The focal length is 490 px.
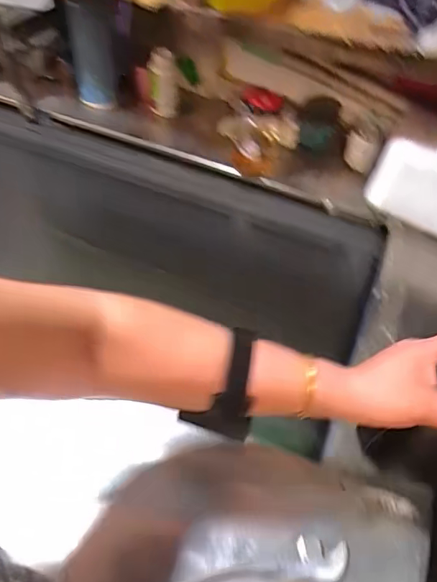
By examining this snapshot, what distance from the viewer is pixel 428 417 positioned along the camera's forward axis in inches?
14.85

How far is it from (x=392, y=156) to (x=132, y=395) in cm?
61.2

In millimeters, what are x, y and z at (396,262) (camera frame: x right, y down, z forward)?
(317, -45, 870)

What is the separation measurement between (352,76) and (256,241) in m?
0.340

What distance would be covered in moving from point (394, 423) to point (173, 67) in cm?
80.6

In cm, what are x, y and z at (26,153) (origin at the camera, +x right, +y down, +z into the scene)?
(-33.7, -23.5, 92.1)

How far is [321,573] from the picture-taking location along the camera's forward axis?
0.454 m

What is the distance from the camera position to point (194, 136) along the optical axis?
96.9cm

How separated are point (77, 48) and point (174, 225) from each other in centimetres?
40.4

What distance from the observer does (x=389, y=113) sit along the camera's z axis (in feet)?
3.109

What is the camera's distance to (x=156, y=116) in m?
1.011

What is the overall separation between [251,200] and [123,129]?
0.290 meters

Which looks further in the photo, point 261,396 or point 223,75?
point 223,75

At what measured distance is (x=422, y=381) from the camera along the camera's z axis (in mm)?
381

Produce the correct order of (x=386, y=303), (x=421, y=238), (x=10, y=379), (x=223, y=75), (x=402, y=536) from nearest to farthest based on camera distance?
(x=10, y=379)
(x=402, y=536)
(x=386, y=303)
(x=421, y=238)
(x=223, y=75)

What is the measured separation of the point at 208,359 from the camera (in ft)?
1.273

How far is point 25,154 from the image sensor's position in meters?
0.920

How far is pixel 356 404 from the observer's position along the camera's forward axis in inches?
15.42

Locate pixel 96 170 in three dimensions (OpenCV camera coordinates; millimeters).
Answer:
(-217, -209, 925)

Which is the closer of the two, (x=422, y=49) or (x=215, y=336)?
(x=215, y=336)

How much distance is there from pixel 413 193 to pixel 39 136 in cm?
68.5

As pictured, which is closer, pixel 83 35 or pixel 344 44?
pixel 344 44

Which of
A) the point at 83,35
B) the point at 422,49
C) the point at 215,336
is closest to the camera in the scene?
the point at 215,336
